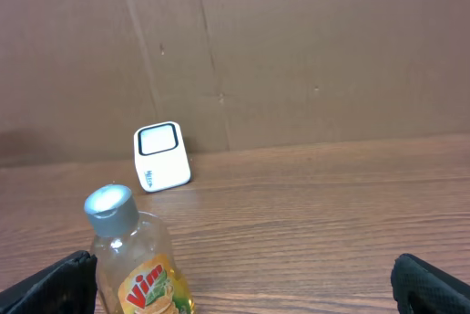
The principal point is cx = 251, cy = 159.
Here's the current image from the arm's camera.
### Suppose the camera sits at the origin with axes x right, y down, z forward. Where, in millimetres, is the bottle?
(-79, 78, 209)

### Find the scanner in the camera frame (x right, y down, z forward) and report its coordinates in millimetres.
(-159, -5, 519)

